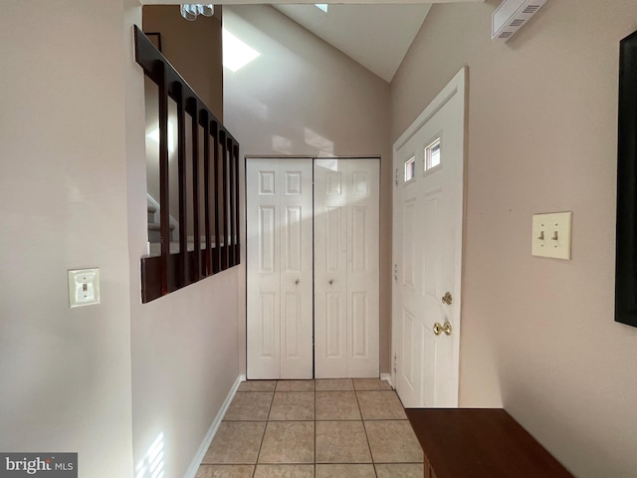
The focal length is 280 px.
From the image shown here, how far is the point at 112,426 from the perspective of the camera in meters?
0.96

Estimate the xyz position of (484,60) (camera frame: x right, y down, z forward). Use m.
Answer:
(0.64, -0.69, 1.06)

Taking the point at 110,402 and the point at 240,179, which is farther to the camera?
the point at 240,179

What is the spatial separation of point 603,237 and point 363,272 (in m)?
1.97

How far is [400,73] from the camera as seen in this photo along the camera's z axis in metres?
2.12

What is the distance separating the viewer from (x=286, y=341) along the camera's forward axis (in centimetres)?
254

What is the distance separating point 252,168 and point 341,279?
129cm

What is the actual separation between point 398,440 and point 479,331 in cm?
118

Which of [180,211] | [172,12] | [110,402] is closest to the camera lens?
[110,402]

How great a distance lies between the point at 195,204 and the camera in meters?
1.58

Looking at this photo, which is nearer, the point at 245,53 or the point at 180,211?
the point at 180,211

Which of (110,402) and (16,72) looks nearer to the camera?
(16,72)

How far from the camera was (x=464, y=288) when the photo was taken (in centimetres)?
120

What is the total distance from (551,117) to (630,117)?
24 cm

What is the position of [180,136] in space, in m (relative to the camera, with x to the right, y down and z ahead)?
(-0.67, -0.49, 1.33)

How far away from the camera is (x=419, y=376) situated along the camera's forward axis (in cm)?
178

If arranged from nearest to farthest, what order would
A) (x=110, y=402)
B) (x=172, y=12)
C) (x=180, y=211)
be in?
(x=110, y=402), (x=180, y=211), (x=172, y=12)

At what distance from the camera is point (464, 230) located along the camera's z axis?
1199 millimetres

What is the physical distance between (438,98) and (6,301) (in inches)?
73.7

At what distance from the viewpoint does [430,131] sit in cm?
159

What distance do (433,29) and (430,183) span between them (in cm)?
83

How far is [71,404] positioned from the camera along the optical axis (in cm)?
88

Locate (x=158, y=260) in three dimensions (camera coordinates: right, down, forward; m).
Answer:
(-0.67, 0.09, 1.15)
